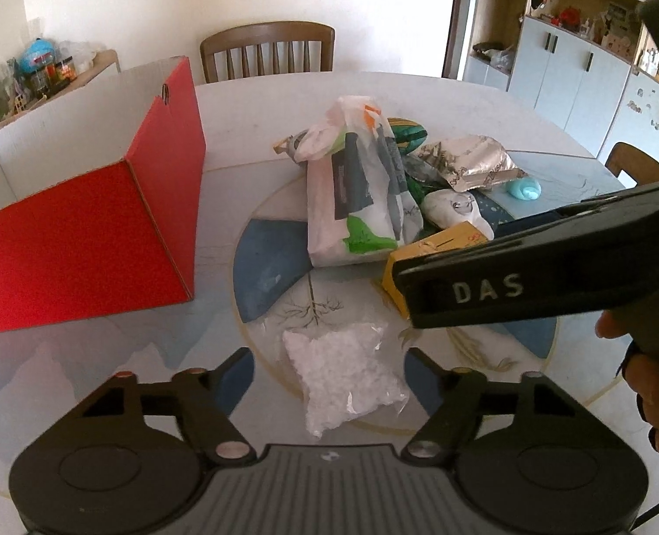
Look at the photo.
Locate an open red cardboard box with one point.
(97,229)
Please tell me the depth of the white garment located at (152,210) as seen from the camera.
There isn't a white garment in this view.
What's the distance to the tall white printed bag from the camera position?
approximately 18.3 cm
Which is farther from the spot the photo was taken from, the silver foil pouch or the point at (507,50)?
the point at (507,50)
